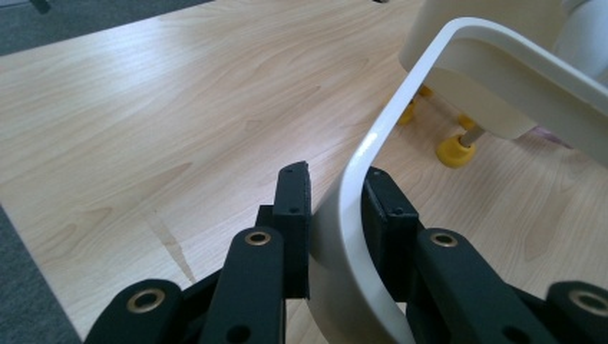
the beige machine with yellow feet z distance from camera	7 in
